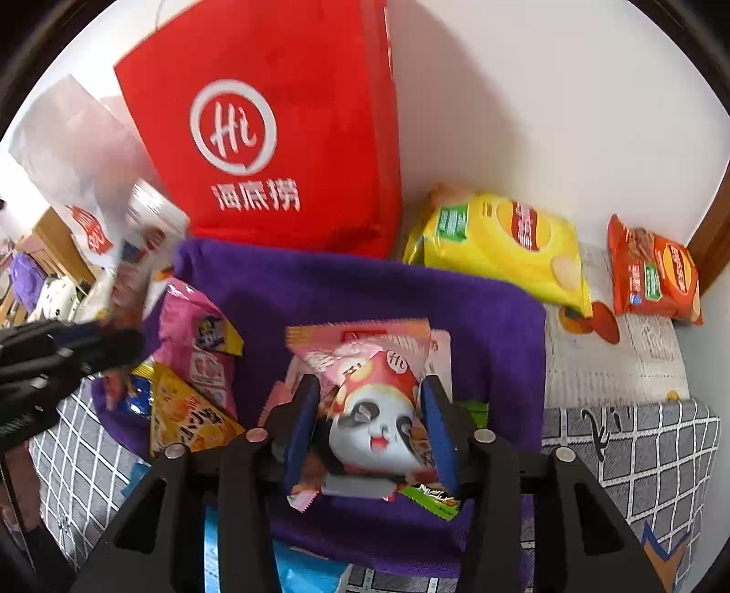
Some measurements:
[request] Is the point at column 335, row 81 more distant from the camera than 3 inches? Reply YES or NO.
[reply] YES
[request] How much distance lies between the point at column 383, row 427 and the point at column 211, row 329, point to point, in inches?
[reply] approx. 5.9 inches
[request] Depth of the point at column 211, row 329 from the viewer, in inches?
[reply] approx. 7.0 inches
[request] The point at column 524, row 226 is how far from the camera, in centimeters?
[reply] approx. 23.1 centimeters
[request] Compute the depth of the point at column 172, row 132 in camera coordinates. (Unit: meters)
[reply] approx. 0.159 meters
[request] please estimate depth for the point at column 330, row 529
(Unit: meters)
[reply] approx. 0.129 meters
